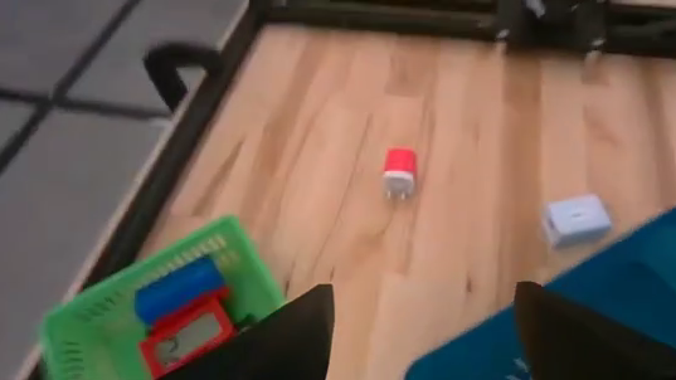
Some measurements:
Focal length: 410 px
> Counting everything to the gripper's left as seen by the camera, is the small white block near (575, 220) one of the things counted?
No
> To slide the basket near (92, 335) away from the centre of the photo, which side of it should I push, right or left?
Right
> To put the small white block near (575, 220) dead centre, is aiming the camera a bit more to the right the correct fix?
Yes
